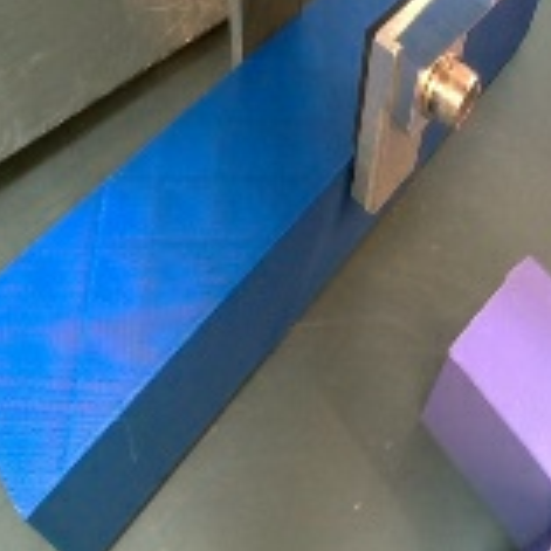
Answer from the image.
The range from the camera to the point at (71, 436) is 4.7 inches.
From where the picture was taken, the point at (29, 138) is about 6.6 inches away.
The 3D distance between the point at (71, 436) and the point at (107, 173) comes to 3.0 inches.
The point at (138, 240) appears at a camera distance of 5.5 inches.
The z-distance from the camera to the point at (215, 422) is 5.7 inches.
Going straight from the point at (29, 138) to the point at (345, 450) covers 4.6 inches.
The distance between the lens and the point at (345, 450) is 5.6 inches.
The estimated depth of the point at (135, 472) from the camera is 5.6 inches.
